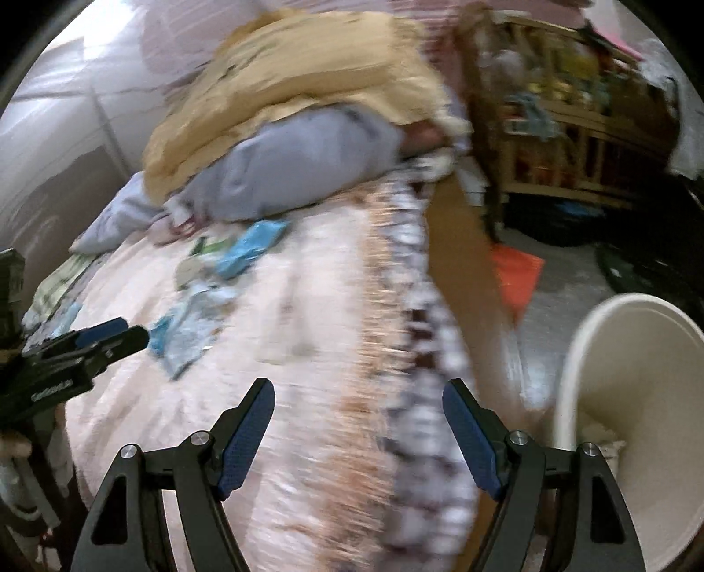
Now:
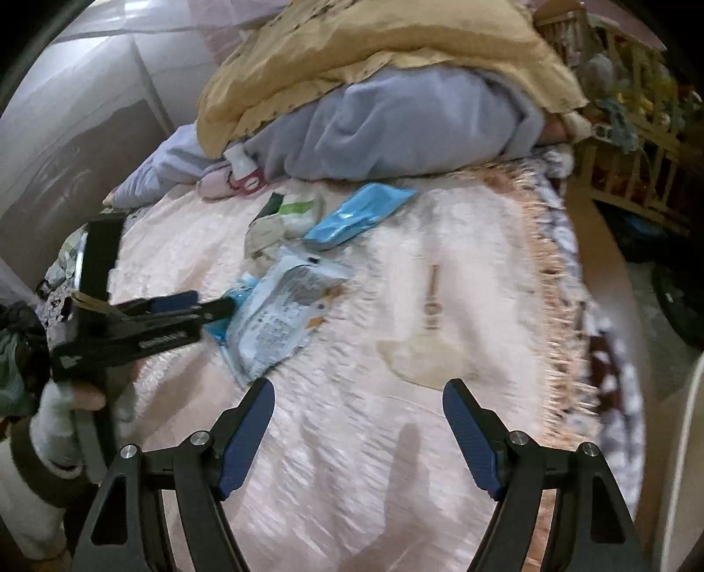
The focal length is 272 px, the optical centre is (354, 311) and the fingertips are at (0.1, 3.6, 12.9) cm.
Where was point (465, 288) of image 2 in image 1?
[310, 291]
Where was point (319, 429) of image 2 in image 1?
[208, 401]
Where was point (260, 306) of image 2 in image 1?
[178, 323]
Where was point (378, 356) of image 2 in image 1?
[249, 348]
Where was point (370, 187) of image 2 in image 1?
[257, 224]
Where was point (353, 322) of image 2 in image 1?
[237, 327]
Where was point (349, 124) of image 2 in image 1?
[238, 176]
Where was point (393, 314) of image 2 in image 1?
[261, 318]
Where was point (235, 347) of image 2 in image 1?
[165, 354]
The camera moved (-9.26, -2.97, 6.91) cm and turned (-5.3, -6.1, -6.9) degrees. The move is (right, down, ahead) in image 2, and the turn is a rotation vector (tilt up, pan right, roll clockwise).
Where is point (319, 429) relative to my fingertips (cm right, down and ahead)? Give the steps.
Match in image 1: (208, 401)
Lens distortion: too large to triangulate
Depth ≈ 15.7 cm
Right of the camera ≈ -2.2 cm
Down from the camera ≈ 7.3 cm
From the fingertips = (right, down, depth) - fingertips = (-2.2, 7.3, 15.7) - (0.1, 3.6, 12.9) = (-2.3, 3.7, 2.8) cm
Is that point where the fingertips would close? no
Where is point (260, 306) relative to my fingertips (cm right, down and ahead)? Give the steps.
Match in image 1: (178, 323)
Lens distortion: too large to triangulate
Depth ≈ 20.2 cm
Right of the camera ≈ -7.2 cm
Down from the camera ≈ -0.4 cm
From the fingertips = (right, down, depth) - fingertips = (-7.2, -0.4, 20.2) - (0.1, 3.6, 12.9) = (-7.3, -4.0, 7.3) cm
Is that point where the fingertips would close? no
